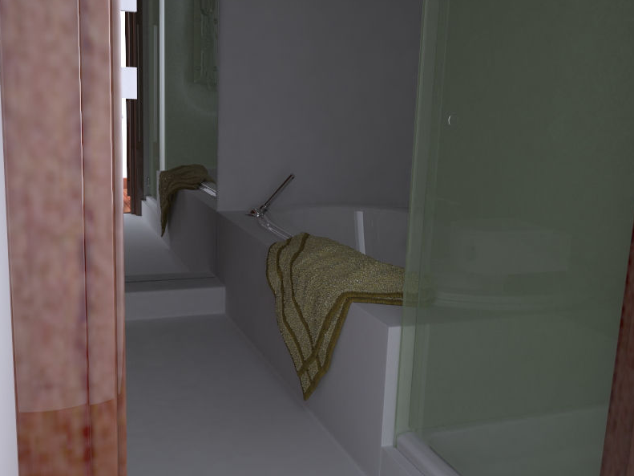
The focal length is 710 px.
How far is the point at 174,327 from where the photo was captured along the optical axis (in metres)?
3.08

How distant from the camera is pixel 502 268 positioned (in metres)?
1.45

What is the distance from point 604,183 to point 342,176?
8.05ft

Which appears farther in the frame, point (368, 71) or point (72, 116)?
point (368, 71)

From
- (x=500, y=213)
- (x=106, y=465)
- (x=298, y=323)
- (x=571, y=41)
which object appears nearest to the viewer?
(x=106, y=465)

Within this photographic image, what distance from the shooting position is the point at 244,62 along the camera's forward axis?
130 inches

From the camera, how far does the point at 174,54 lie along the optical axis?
3.15 metres

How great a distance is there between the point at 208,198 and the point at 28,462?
9.19ft

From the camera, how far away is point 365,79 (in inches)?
140

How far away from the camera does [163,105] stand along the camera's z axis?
10.4 feet

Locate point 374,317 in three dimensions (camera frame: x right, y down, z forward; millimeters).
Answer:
(151, 208, 1866)

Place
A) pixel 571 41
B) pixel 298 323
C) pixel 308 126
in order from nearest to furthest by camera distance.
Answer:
pixel 571 41
pixel 298 323
pixel 308 126

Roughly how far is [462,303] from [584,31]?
0.63 meters

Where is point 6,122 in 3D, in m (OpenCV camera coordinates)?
(-0.23, -0.09, 0.53)

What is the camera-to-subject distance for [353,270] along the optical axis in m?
2.18

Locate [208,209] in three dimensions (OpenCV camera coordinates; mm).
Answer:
(-512, -137, 3354)

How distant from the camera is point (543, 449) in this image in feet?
4.45

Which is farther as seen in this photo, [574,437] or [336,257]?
[336,257]

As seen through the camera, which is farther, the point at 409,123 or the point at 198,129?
the point at 409,123

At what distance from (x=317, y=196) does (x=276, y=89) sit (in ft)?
1.86

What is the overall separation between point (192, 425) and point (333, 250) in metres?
0.71

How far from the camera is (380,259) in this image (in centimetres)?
345

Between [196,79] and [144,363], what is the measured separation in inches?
51.6
